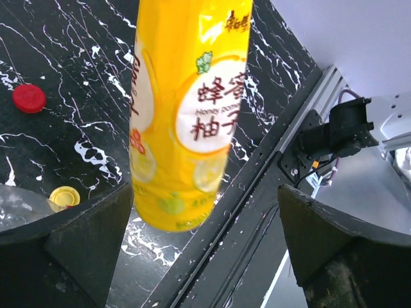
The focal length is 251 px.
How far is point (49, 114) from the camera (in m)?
0.30
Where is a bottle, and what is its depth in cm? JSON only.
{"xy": [187, 109], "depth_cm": 12.1}
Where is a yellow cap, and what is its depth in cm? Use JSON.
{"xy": [65, 196], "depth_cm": 29.0}
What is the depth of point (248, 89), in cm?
50.0
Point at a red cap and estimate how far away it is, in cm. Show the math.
Position in the image: (29, 97)
Edges: (29, 84), (29, 113)
Span in pixels = 113 - 84 = 29 px
True span ≈ 3.4 cm
Distance from the camera = focal length · true span / span in pixels = 251 · 3.4 / 29 = 29.4 cm
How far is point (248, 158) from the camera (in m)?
0.46
